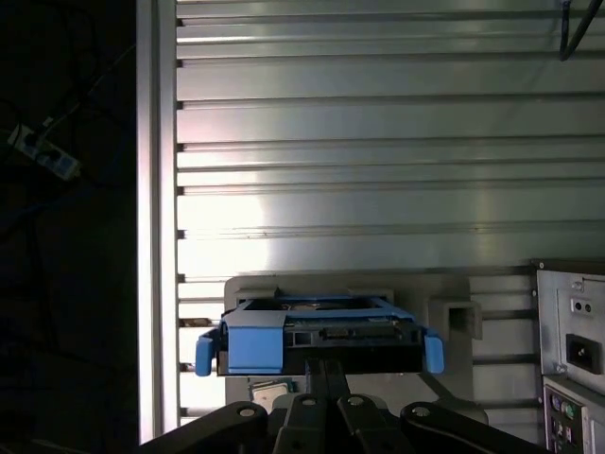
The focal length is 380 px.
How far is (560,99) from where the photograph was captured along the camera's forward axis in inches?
13.48

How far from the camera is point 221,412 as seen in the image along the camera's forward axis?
103mm

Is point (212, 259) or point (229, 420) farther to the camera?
point (212, 259)

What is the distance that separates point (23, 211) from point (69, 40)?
0.55 metres

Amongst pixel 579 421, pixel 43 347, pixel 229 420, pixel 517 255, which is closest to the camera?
pixel 229 420

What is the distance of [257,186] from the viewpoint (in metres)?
0.34

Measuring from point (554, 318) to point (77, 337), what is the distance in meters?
1.21

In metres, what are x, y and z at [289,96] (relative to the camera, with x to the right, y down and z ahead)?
(-0.012, -0.124, 0.343)

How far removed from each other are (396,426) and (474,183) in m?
0.28

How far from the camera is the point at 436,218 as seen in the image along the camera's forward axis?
13.32 inches

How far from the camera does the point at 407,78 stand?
0.34 meters

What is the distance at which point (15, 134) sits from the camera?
110.3 cm

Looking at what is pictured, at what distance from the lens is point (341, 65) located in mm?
344

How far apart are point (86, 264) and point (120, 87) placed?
1.796 feet

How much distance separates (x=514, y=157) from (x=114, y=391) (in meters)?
1.20

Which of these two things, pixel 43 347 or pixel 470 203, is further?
pixel 43 347

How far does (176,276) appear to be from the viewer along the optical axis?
33.7 cm

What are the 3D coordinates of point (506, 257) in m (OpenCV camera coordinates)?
(0.185, 0.023, 0.337)

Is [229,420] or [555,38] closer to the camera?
[229,420]

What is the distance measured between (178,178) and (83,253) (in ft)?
3.12

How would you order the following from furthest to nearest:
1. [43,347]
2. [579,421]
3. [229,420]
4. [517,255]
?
1. [43,347]
2. [517,255]
3. [579,421]
4. [229,420]

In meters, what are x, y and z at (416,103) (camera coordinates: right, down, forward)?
(0.105, -0.118, 0.342)

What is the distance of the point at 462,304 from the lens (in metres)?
0.29
